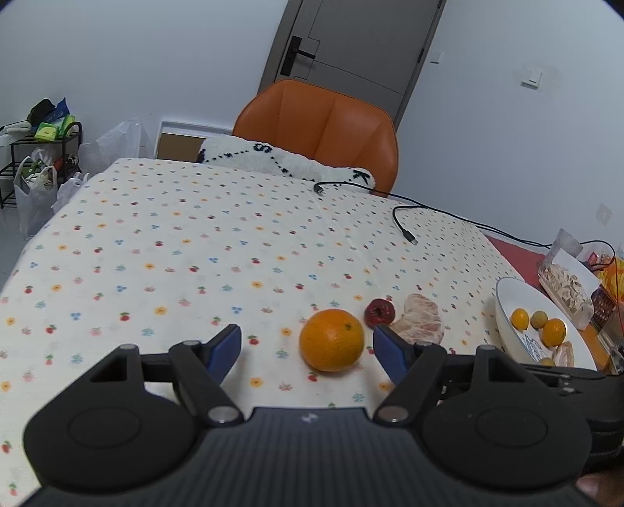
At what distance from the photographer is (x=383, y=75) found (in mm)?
1433

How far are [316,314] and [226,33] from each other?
5.205 feet

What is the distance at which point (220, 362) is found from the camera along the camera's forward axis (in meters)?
0.116

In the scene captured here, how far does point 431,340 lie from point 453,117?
1.435 metres

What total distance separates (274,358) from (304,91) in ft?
2.695

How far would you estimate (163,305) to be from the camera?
18.2 centimetres

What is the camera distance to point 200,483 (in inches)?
1.47

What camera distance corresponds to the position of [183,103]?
4.249 feet

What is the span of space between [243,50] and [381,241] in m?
1.427

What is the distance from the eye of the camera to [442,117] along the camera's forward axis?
4.231 ft

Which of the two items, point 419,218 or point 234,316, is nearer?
point 234,316

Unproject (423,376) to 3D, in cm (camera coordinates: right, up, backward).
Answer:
(3.4, -3.4, -7.7)

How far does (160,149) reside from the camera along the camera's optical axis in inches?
51.65

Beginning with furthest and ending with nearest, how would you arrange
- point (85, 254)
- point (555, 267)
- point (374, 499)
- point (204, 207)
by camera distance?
1. point (555, 267)
2. point (204, 207)
3. point (85, 254)
4. point (374, 499)

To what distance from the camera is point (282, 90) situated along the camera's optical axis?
75.0 cm

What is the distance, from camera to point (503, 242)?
0.606 meters

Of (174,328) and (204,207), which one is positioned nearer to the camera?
(174,328)

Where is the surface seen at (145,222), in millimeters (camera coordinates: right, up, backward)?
(-159, 37, -248)

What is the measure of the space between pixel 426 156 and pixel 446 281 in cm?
131.5

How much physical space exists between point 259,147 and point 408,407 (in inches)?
29.18

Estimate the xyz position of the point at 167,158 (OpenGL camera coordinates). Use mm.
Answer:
(-758, 545, -1346)

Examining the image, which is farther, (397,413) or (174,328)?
(174,328)

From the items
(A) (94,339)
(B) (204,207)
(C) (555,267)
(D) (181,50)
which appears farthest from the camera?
(D) (181,50)
